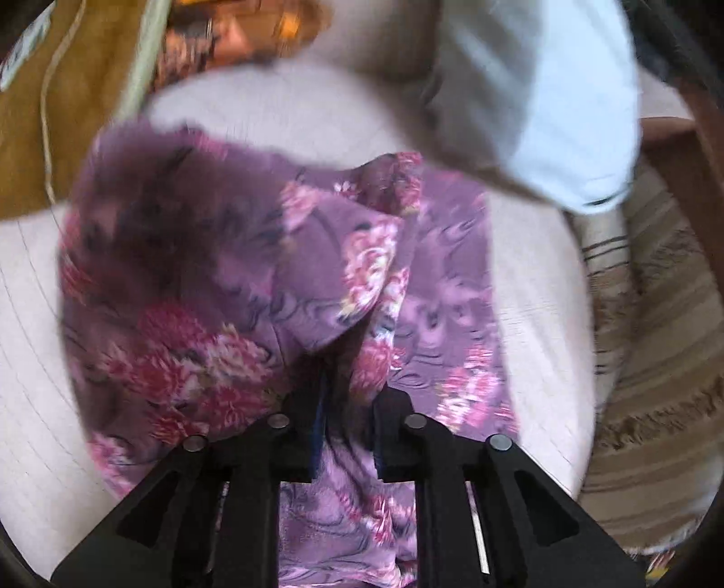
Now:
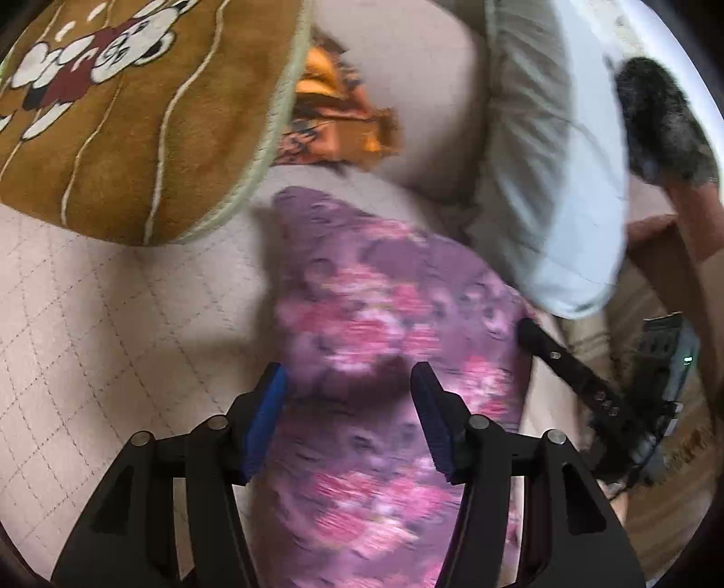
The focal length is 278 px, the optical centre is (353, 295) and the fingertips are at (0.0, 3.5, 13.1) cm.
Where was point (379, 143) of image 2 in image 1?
[301, 21]
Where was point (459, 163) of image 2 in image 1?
[413, 32]
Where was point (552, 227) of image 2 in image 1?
[537, 88]
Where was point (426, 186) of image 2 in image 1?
[382, 63]
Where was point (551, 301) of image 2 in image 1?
[554, 190]
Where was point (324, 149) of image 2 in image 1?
[230, 50]
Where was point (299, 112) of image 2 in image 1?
[189, 17]
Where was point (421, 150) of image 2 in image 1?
[362, 20]
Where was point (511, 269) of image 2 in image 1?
[492, 147]
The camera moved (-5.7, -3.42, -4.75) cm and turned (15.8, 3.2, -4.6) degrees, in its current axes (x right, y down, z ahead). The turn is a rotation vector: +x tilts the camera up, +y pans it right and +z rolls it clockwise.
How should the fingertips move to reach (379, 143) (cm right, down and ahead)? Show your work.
Match in image 1: (301, 21)
Lens distortion: too large to triangulate
Depth by eye ~ 25.3 cm
Right of the camera ~ 2.7 cm
Down from the camera ~ -15.6 cm
Offset = (right, down, depth) - fingertips = (2.7, -15.6, 25.3) - (0.0, 3.5, 13.1) = (2.7, -19.1, 12.2) cm
Is that point where the fingertips would close? no
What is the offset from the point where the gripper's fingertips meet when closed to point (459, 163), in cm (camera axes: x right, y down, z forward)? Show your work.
Match in image 1: (413, 32)
Lens distortion: too large to triangulate
Depth by eye ~ 27.0 cm
Right of the camera ~ 11.9 cm
Down from the camera ~ -14.9 cm
Offset = (right, down, depth) - fingertips = (11.9, -14.9, 27.0) - (0.0, 3.5, 13.1) = (11.9, -18.4, 13.9) cm
Is that point where the fingertips would close? no
